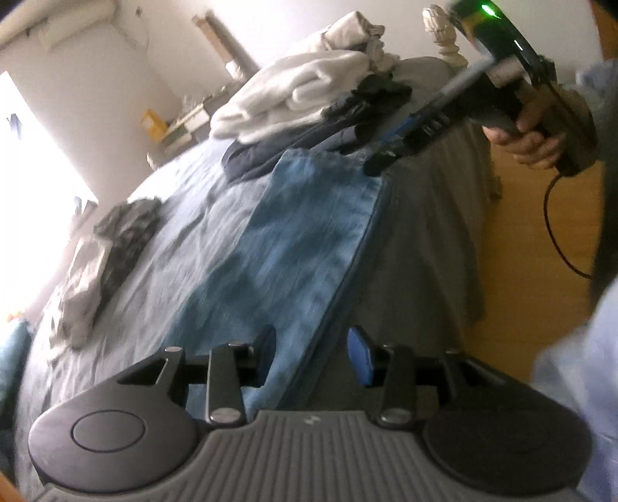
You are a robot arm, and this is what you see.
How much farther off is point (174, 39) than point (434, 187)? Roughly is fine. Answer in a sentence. Measured from the camera, point (174, 39) sits behind point (434, 187) by 138 cm.
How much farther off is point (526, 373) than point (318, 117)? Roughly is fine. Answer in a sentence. Measured from the camera, point (526, 373) sits behind point (318, 117) by 18 cm.
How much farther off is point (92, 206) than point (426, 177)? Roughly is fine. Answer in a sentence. Measured from the camera, point (92, 206) sits behind point (426, 177) by 155 cm.
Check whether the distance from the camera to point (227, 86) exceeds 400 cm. No
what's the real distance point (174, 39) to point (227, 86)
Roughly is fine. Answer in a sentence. The actual distance between point (174, 39) and point (227, 86) is close to 79 cm.
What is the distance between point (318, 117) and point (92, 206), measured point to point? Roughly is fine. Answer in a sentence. Measured point to point, point (318, 117) and point (92, 206) are 238 cm apart.
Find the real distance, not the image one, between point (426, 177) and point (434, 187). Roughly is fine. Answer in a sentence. In the real scene, point (426, 177) and point (434, 187) are separated by 2 cm, point to point.
